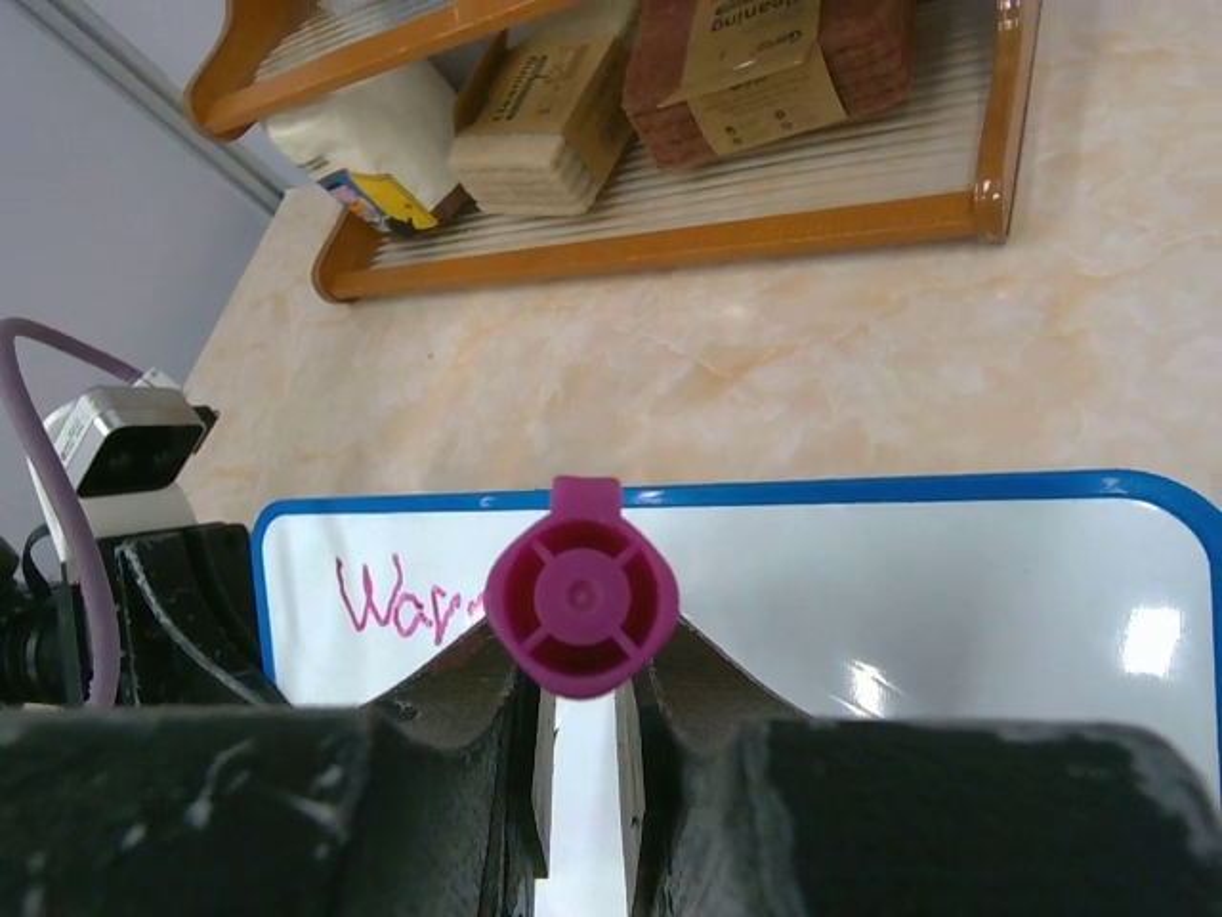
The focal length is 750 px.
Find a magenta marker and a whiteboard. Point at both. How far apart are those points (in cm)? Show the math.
Magenta marker: pixel (579, 597), depth ≈ 7.3 cm
Whiteboard: pixel (1016, 597), depth ≈ 16.0 cm
Difference across the image ≈ 9.2 cm
Depth difference = 16.0 − 7.3 = 8.7 cm
Total distance = √(difference across the image² + depth difference²) = √(9.2² + 8.7²) = 12.7 cm
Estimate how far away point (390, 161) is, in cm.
50.9
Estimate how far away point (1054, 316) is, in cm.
31.6
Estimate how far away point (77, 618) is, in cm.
28.1
